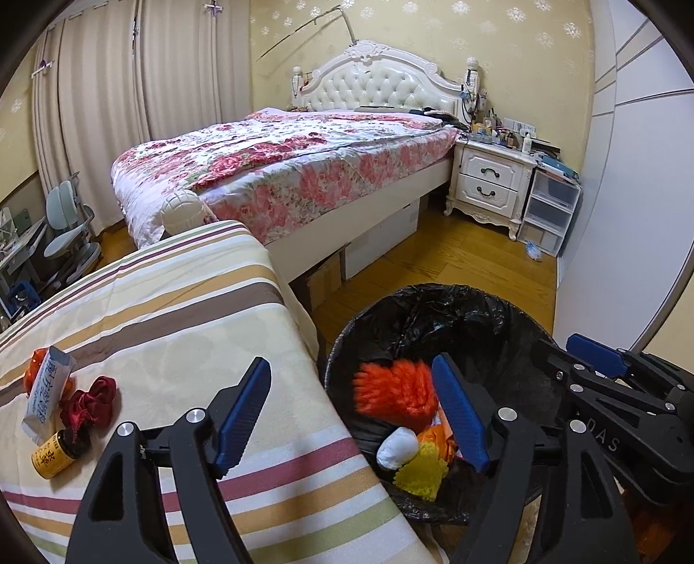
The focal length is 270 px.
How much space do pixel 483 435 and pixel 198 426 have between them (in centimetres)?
8.5

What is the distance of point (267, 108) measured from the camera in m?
2.043

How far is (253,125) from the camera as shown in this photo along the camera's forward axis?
1700mm

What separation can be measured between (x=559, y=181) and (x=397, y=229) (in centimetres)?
107.4

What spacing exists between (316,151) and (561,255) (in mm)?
1596

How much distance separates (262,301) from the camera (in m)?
0.211

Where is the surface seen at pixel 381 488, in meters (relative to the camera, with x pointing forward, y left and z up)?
(0.106, -0.017, -0.105)

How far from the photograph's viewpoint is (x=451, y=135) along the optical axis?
4.496 ft

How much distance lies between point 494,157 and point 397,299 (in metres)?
1.518

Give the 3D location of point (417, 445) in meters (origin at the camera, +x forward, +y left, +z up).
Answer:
(0.236, -0.073, -0.169)

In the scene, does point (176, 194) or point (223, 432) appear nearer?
point (223, 432)

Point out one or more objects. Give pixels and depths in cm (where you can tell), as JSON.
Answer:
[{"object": "white nightstand", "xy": [490, 182], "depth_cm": 141.3}, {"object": "black-lined trash bin", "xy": [439, 313], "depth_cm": 31.4}, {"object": "white wad", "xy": [398, 447], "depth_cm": 22.8}, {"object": "wood floor", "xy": [457, 261], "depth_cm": 132.6}, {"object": "floral bed", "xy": [281, 173], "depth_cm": 63.7}, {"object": "white tube", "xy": [47, 388]}]

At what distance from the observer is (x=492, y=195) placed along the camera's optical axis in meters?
1.448

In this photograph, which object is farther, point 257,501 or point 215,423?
point 257,501

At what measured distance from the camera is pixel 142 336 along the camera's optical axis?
173mm

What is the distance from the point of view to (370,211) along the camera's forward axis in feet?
3.431

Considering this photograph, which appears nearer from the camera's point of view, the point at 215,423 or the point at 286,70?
the point at 215,423

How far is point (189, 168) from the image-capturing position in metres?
0.602
